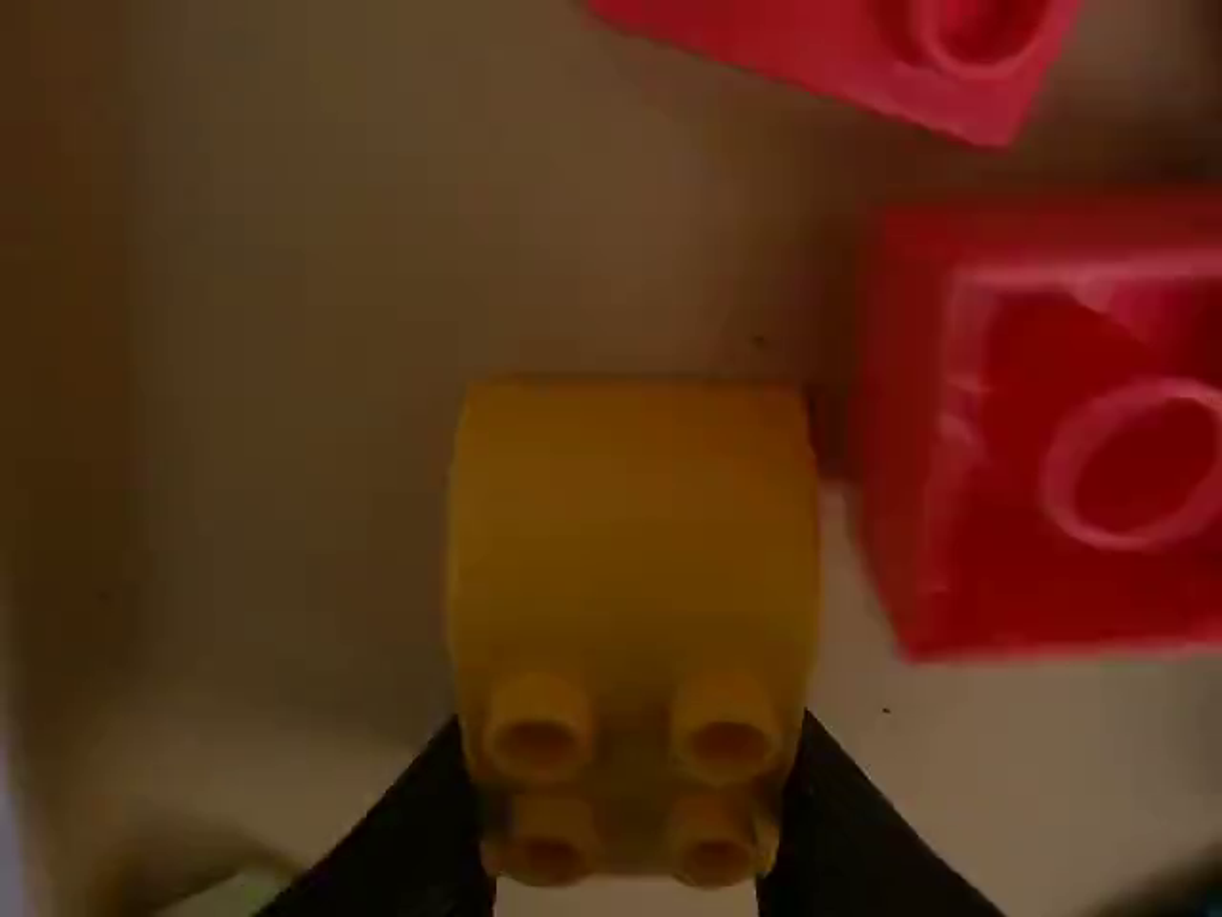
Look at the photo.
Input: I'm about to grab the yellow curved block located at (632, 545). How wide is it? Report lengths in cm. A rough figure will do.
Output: 3 cm
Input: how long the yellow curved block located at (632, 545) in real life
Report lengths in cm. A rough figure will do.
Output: 5 cm
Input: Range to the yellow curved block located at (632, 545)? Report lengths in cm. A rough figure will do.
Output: 6 cm
